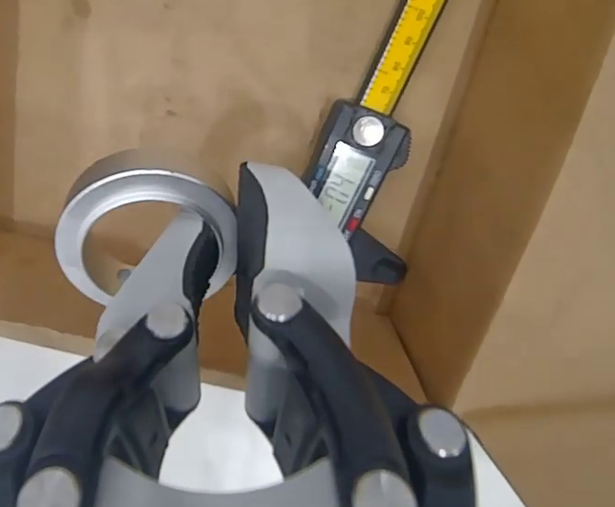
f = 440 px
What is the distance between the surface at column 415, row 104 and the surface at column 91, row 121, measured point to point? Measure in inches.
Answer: 5.4 inches
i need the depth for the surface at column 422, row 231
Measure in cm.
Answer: 20.1 centimetres
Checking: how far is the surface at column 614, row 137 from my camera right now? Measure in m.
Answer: 0.133 metres
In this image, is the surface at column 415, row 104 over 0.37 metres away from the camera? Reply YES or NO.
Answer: NO
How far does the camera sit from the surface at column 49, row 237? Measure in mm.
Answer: 193 millimetres
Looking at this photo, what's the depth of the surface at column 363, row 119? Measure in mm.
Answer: 171 millimetres
